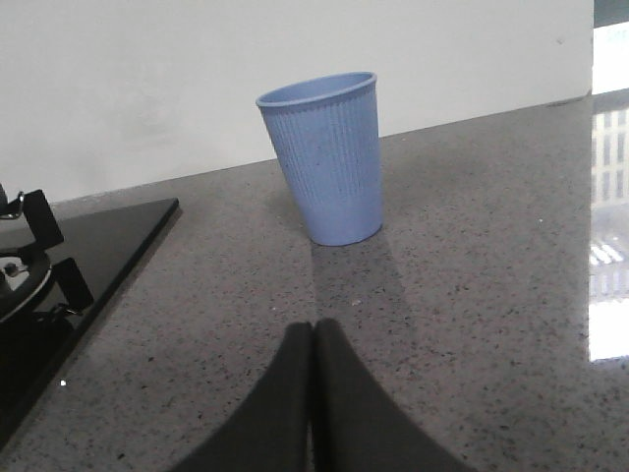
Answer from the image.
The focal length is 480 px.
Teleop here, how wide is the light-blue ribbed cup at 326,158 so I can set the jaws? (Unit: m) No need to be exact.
0.07 meters

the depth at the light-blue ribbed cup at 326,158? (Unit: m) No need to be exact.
0.30 meters

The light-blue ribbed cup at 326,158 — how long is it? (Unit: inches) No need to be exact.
5 inches

